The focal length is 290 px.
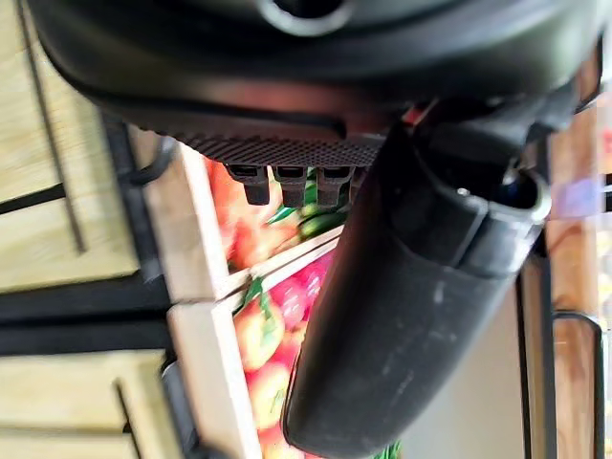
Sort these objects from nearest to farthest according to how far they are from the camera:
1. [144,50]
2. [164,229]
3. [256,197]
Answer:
1. [144,50]
2. [256,197]
3. [164,229]

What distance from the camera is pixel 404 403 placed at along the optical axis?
0.207 ft

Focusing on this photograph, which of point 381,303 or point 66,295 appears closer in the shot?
point 381,303

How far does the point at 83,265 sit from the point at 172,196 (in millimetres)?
163

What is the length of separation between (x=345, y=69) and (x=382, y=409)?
6.7 centimetres

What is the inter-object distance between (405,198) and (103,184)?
35.0cm

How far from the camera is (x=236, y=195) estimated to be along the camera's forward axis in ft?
0.98

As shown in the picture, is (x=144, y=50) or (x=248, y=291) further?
(x=248, y=291)

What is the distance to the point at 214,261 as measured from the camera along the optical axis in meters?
0.28

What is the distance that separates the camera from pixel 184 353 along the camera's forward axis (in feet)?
0.95

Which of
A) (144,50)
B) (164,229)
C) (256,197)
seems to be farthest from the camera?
(164,229)

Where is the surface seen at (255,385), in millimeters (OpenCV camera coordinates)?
(-68, 153, 308)

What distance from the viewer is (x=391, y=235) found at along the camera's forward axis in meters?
0.05

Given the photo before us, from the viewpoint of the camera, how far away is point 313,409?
71 millimetres

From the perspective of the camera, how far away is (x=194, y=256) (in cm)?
27.3

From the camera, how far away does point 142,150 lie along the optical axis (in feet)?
0.86

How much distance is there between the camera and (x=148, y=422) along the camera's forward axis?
33.8 cm

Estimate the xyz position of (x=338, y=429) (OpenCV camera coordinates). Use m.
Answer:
(0.005, 0.046, 0.071)

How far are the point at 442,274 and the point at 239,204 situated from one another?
0.28 m

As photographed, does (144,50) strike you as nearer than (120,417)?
Yes

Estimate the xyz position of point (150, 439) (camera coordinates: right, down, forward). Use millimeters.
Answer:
(-199, 234, 342)

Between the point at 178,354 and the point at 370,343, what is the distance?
0.983 ft

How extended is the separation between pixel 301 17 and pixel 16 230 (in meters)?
0.48
